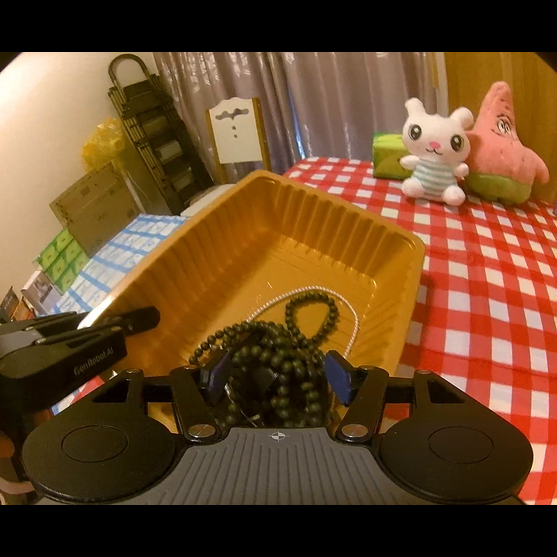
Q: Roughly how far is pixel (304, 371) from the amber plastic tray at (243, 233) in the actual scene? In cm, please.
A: 18.4 centimetres
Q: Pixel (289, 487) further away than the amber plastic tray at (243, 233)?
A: no
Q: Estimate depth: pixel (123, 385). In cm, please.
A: 7.4 centimetres
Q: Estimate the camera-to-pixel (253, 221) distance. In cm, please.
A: 30.4 centimetres
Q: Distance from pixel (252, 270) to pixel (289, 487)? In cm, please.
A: 25.7 centimetres
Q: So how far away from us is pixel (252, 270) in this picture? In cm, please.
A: 28.8 centimetres
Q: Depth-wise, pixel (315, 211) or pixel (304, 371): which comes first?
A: pixel (304, 371)
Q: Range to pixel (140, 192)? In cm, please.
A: 159.3 centimetres
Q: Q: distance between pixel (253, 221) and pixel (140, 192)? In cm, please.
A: 173.8 centimetres
